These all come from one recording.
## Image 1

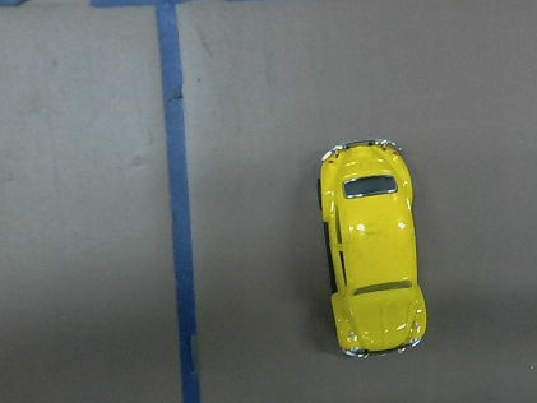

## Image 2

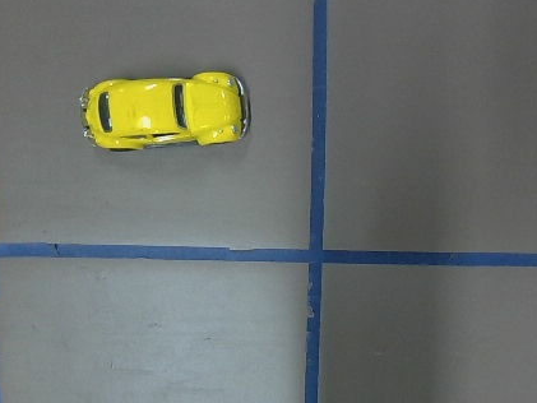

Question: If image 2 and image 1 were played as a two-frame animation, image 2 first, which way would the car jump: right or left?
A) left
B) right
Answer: B)

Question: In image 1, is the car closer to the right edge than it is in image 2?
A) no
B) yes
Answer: B)

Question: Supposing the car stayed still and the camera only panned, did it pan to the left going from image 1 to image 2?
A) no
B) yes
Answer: A)

